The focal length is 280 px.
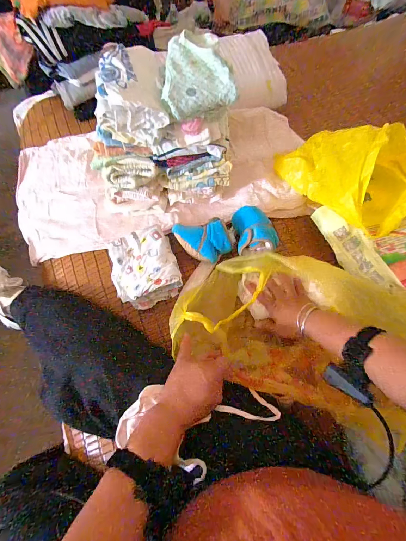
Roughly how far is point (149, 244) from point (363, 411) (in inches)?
18.85

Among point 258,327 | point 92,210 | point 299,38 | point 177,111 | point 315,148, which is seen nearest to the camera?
point 177,111

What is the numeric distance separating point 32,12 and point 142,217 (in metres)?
0.578

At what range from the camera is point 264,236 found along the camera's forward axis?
0.599m

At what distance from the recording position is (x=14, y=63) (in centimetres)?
94.8

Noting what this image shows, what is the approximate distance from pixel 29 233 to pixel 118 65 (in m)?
0.501

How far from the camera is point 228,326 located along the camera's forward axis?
21.14 inches

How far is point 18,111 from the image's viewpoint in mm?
979

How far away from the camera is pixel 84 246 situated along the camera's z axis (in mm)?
682

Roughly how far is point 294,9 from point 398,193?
111.7cm

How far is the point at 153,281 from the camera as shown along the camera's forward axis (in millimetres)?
557

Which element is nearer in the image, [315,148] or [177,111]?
[177,111]

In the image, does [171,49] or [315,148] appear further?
[315,148]

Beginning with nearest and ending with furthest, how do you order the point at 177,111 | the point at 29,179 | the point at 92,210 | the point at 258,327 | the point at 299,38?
the point at 177,111, the point at 258,327, the point at 92,210, the point at 29,179, the point at 299,38

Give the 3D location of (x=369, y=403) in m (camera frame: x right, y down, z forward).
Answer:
(0.234, 0.187, 0.388)

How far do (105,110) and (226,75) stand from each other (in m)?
0.219

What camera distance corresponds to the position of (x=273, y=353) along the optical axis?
1.622 ft

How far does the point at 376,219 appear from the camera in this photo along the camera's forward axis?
0.593 metres

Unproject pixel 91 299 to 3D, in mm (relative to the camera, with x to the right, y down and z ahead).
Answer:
(-261, 67, 644)

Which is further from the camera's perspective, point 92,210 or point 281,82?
point 281,82

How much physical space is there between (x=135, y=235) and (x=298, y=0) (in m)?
1.310

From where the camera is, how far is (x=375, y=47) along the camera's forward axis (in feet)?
3.879

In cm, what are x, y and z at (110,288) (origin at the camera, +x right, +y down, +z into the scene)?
(-21.6, 4.2, 64.3)
